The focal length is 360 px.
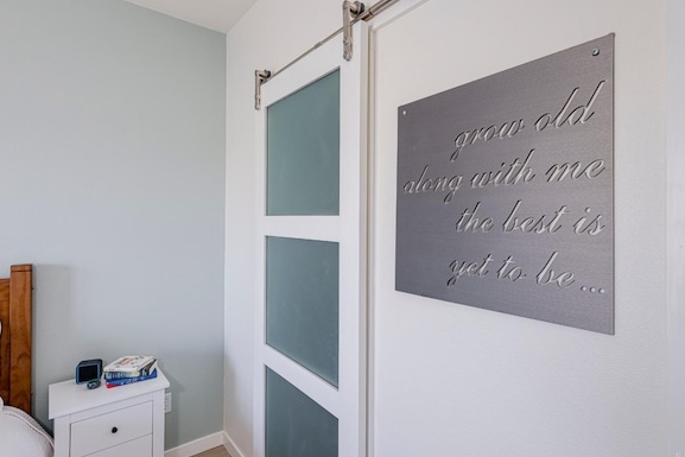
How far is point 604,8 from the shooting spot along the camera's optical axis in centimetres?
71

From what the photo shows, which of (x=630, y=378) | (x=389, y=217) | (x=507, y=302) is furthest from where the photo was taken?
(x=389, y=217)

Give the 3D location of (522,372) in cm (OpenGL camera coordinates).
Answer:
(42, -33, -84)

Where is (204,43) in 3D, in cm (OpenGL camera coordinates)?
(-87, 117, -221)

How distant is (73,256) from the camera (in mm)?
1823

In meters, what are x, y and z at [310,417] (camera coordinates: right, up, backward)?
(-0.13, -0.78, -1.49)

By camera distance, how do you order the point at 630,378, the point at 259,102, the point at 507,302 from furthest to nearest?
1. the point at 259,102
2. the point at 507,302
3. the point at 630,378

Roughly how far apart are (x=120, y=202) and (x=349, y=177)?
144cm

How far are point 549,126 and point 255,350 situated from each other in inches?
65.3

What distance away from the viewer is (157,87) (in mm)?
2046

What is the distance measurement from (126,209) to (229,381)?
1209 millimetres

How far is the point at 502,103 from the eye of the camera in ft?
2.85

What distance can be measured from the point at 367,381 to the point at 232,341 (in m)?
1.27

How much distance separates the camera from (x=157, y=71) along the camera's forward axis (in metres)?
2.05

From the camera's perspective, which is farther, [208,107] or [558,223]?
[208,107]

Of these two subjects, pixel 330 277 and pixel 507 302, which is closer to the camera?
pixel 507 302

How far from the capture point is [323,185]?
55.7 inches

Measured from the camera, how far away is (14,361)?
1.64 meters

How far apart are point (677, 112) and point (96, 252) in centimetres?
230

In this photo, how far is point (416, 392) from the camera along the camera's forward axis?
43.3 inches

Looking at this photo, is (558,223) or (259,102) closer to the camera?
(558,223)

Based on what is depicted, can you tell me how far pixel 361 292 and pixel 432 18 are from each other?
88cm

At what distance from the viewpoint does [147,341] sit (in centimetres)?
205
